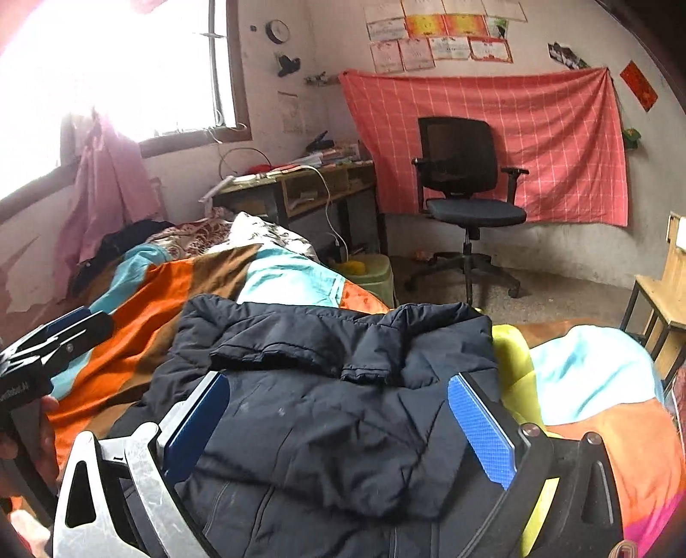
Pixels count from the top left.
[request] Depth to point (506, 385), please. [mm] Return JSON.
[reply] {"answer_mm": 296}
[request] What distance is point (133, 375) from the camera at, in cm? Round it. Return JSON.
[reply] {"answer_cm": 37}
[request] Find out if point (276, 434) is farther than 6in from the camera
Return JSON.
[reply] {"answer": true}
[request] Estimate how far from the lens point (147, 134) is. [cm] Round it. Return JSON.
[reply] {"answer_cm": 69}
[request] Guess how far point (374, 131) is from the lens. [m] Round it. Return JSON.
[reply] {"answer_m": 1.40}
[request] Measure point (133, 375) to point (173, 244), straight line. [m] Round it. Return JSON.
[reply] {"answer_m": 0.41}
